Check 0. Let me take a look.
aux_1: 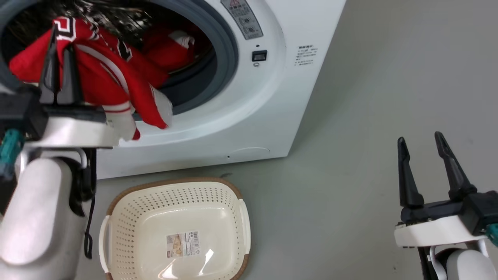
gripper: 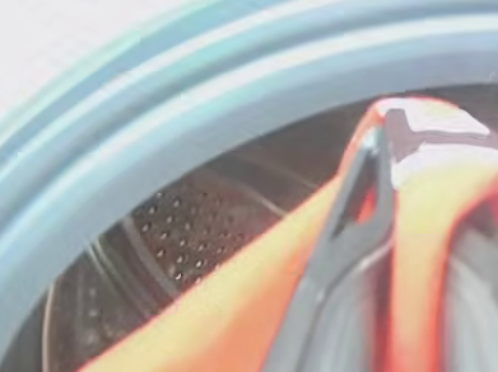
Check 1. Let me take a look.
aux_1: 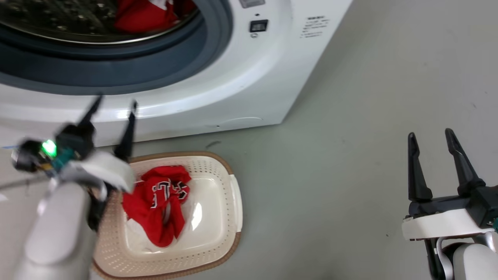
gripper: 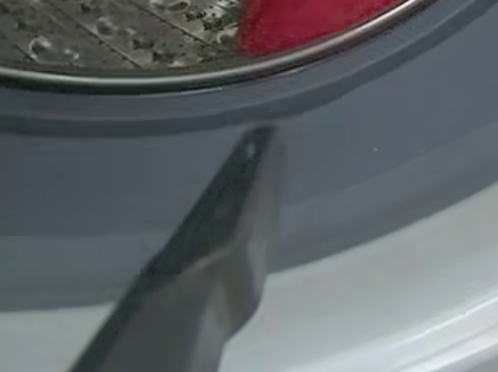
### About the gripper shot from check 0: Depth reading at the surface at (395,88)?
about 14.2 cm

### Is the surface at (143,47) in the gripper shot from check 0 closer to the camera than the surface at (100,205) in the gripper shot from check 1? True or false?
true

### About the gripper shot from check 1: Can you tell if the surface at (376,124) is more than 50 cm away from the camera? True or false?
false

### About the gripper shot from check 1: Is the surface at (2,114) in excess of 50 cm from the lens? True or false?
false

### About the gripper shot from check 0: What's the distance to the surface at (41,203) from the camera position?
about 16.4 cm

